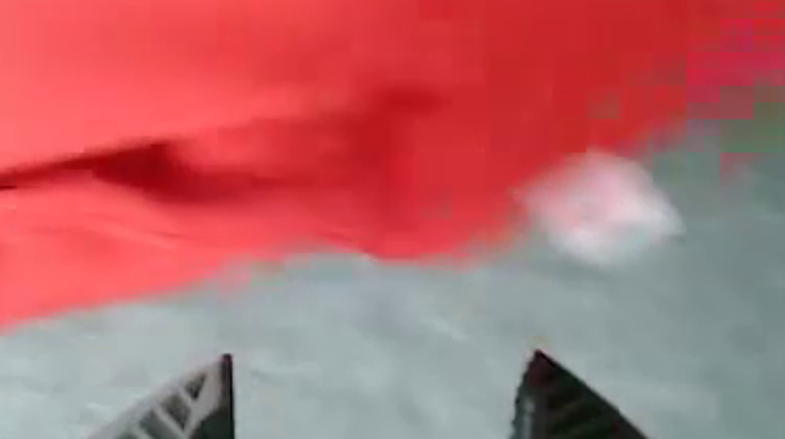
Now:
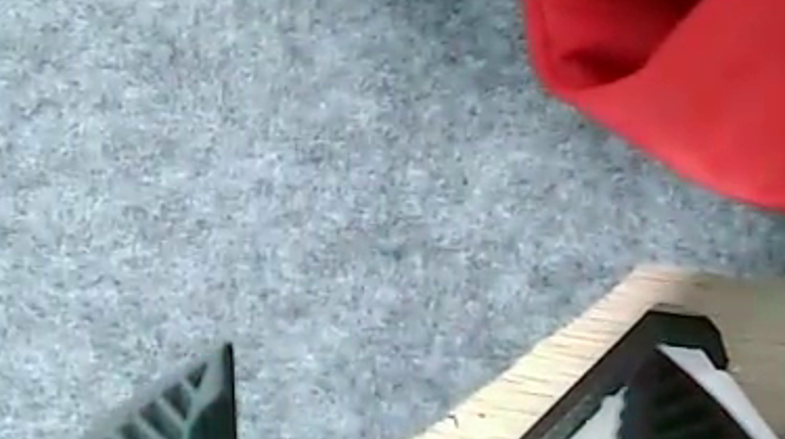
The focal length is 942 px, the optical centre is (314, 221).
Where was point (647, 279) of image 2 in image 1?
out of view
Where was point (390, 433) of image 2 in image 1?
out of view
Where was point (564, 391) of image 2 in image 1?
out of view
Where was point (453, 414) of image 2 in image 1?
out of view
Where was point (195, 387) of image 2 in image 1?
on the gripper
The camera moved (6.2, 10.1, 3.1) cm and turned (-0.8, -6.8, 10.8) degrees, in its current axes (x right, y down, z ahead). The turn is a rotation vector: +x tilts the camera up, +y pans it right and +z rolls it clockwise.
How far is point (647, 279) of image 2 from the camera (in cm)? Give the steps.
Same point in image 1: out of view, so can't triangulate
Depth ~ 20.0 cm
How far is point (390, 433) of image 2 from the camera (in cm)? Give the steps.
Same point in image 1: out of view, so can't triangulate
Depth ~ 21.2 cm
